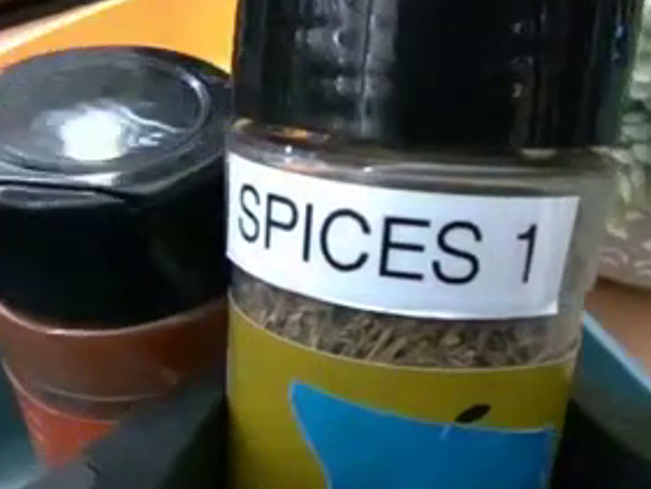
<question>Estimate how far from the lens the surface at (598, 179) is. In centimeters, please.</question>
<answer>7.5 cm</answer>
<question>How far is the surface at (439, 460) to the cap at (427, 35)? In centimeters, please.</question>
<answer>4.1 cm</answer>
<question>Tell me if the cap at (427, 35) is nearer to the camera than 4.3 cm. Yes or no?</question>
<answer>no</answer>
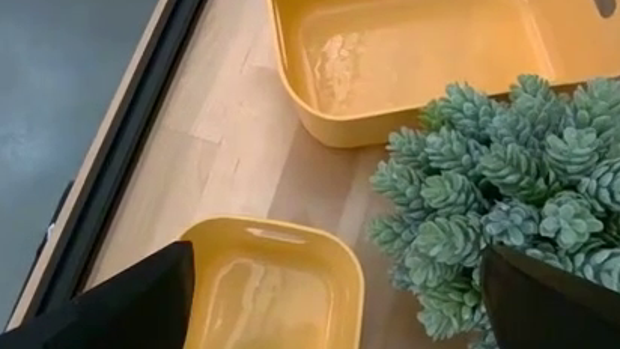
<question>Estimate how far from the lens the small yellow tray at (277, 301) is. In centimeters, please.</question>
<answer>29.9 cm</answer>
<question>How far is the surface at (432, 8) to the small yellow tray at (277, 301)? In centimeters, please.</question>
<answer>24.0 cm</answer>
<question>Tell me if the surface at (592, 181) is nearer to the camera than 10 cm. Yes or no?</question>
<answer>no</answer>
